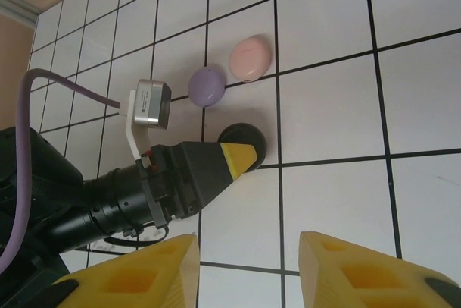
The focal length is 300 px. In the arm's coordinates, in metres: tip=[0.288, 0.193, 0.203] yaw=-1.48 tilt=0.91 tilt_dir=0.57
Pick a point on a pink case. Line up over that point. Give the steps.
Pink case: pixel (249, 58)
Where the gripper would land: (365, 237)
Offset right in the image ≈ -0.090 m
Offset up in the image ≈ 0.187 m
Image right, in the arm's axes = (cos(yaw), sin(yaw)) = (cos(-1.48), sin(-1.48)) = (0.091, -0.996)
Image up, in the arm's axes = (-sin(yaw), cos(yaw)) = (0.996, 0.091)
Move = offset right · image right + offset up · image up = -0.090 · (0.091, -0.996) + 0.187 · (0.996, 0.091) = (0.178, 0.107) m
Goal = tip + move = (0.288, 0.193) + (0.178, 0.107) = (0.466, 0.300) m
Length of the move = √(0.178² + 0.107²) = 0.208 m
Lined up before the move (within 0.02 m)? 0.208 ≥ 0.02, so no
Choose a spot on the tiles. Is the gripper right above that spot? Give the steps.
Tiles: pixel (333, 105)
Where the gripper would land: (365, 237)
Offset right in the image ≈ -0.013 m
Offset up in the image ≈ 0.121 m
Image right, in the arm's axes = (cos(yaw), sin(yaw)) = (cos(-1.48), sin(-1.48)) = (0.091, -0.996)
Image up, in the arm's axes = (-sin(yaw), cos(yaw)) = (0.996, 0.091)
Move = offset right · image right + offset up · image up = -0.013 · (0.091, -0.996) + 0.121 · (0.996, 0.091) = (0.119, 0.024) m
Goal = tip + move = (0.288, 0.193) + (0.119, 0.024) = (0.407, 0.217) m
Length of the move = √(0.119² + 0.024²) = 0.121 m
Lined up (within 0.02 m)? 0.121 ≥ 0.02, so no
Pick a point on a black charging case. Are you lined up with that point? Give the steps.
Black charging case: pixel (248, 138)
Where the gripper would land: (365, 237)
Offset right in the image ≈ -0.088 m
Offset up in the image ≈ 0.092 m
Image right, in the arm's axes = (cos(yaw), sin(yaw)) = (cos(-1.48), sin(-1.48)) = (0.091, -0.996)
Image up, in the arm's axes = (-sin(yaw), cos(yaw)) = (0.996, 0.091)
Move = offset right · image right + offset up · image up = -0.088 · (0.091, -0.996) + 0.092 · (0.996, 0.091) = (0.084, 0.096) m
Goal = tip + move = (0.288, 0.193) + (0.084, 0.096) = (0.372, 0.289) m
Length of the move = √(0.084² + 0.096²) = 0.128 m
Lined up (within 0.02 m)? 0.128 ≥ 0.02, so no
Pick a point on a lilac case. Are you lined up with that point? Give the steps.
Lilac case: pixel (205, 86)
Where the gripper would land: (365, 237)
Offset right in the image ≈ -0.149 m
Offset up in the image ≈ 0.169 m
Image right, in the arm's axes = (cos(yaw), sin(yaw)) = (cos(-1.48), sin(-1.48)) = (0.091, -0.996)
Image up, in the arm's axes = (-sin(yaw), cos(yaw)) = (0.996, 0.091)
Move = offset right · image right + offset up · image up = -0.149 · (0.091, -0.996) + 0.169 · (0.996, 0.091) = (0.155, 0.164) m
Goal = tip + move = (0.288, 0.193) + (0.155, 0.164) = (0.443, 0.357) m
Length of the move = √(0.155² + 0.164²) = 0.226 m
Lined up (within 0.02 m)? 0.226 ≥ 0.02, so no
